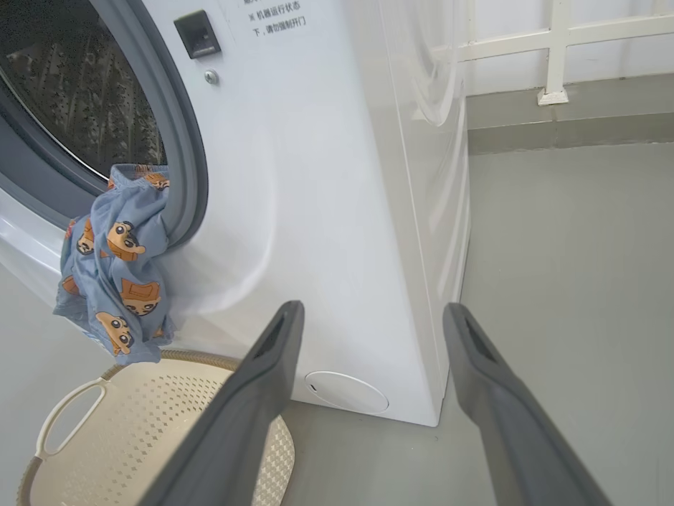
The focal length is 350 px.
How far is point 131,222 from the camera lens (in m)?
0.313

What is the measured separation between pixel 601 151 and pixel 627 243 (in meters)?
0.310

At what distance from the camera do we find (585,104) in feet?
2.490

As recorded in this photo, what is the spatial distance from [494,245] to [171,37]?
576 mm

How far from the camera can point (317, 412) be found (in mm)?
493

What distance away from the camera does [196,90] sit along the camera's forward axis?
0.725ft

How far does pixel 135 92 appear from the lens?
58.8 cm

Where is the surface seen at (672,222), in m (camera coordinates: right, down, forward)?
(0.565, -0.052, 0.528)

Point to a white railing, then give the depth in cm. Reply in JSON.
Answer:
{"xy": [553, 54], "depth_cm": 74.4}

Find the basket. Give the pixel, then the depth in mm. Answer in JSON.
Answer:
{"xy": [119, 428], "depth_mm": 504}

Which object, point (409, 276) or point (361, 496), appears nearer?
point (409, 276)

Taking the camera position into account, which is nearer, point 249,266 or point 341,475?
point 249,266

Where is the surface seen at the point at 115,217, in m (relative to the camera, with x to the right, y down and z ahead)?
(-0.190, -0.030, 0.314)

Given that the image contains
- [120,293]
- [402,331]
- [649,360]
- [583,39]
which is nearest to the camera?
[402,331]

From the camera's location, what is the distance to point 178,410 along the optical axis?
556 mm

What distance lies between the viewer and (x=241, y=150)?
238mm

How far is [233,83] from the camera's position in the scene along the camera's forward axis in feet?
0.676

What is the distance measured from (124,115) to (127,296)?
0.366 meters

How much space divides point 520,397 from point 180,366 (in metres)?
0.506

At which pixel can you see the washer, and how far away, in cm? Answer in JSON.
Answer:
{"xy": [333, 176], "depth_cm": 20.3}

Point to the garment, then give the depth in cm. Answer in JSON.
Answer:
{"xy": [119, 275], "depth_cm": 33.2}
